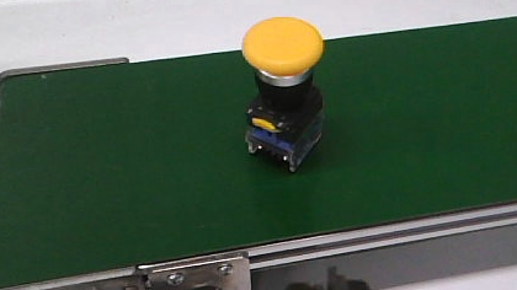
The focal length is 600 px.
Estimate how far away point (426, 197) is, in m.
0.32
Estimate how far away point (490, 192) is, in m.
0.33
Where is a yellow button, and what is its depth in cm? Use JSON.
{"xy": [282, 46], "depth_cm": 27.0}
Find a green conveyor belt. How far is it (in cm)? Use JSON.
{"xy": [121, 167], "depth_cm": 33.0}
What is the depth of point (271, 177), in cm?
32.8
